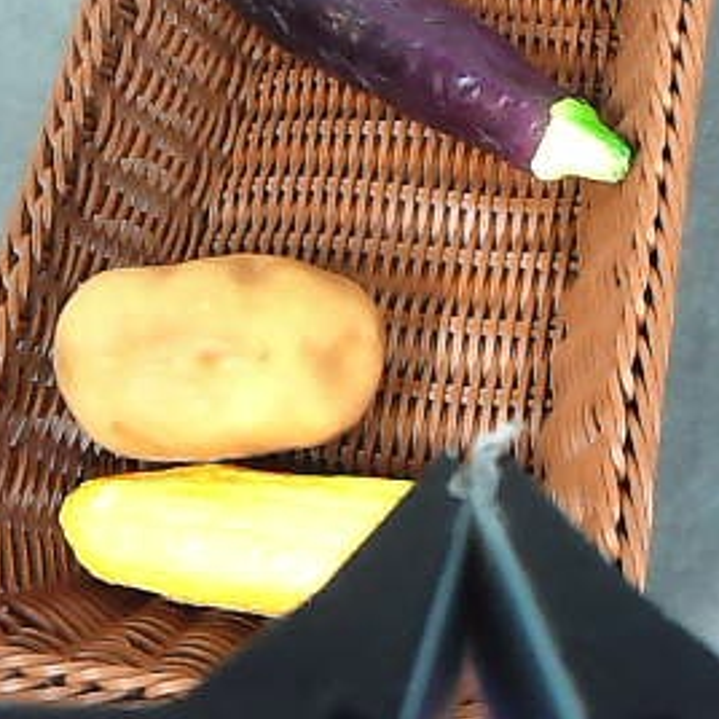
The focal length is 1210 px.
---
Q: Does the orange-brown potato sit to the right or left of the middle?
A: left
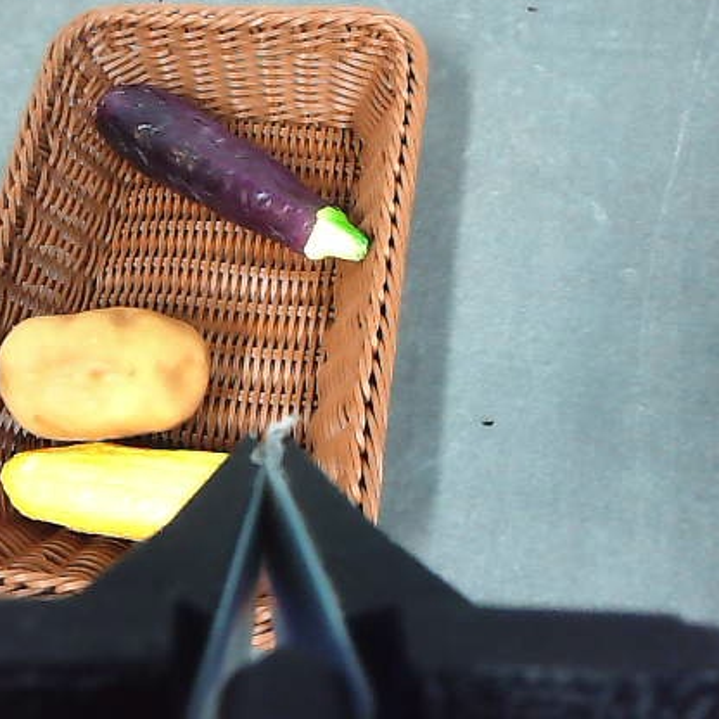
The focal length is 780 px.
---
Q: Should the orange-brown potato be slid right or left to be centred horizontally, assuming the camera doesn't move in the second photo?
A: right
